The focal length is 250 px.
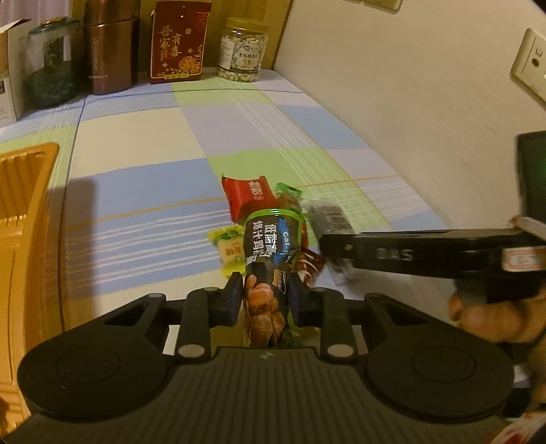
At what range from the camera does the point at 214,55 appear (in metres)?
0.497

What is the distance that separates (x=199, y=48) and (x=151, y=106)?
0.533ft

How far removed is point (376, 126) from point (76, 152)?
0.467 meters

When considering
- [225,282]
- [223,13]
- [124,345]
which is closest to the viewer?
[124,345]

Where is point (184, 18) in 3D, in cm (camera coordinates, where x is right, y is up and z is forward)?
(-14.5, 35.2, 33.9)

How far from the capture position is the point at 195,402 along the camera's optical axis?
1.65 inches

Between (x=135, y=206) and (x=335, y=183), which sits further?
(x=335, y=183)

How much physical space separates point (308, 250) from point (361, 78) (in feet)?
1.179

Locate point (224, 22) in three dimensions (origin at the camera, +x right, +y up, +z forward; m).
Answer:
(-0.093, 0.437, 0.451)

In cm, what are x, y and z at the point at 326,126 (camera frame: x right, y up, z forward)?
(10.8, 16.0, 42.7)

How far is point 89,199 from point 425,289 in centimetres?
36.2

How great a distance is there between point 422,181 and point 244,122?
0.965ft

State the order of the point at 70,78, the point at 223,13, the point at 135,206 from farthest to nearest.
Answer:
the point at 223,13
the point at 70,78
the point at 135,206

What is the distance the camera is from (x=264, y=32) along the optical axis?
0.432 m

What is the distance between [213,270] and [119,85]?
0.400 meters

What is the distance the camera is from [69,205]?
0.199 metres

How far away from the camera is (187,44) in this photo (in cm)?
38.5

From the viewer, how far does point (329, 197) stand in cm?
29.1

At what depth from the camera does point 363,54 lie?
14.61 inches

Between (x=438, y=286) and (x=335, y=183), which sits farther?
(x=335, y=183)

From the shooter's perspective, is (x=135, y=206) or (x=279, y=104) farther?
(x=279, y=104)

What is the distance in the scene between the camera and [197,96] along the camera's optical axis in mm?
406

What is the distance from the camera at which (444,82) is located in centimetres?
26.5
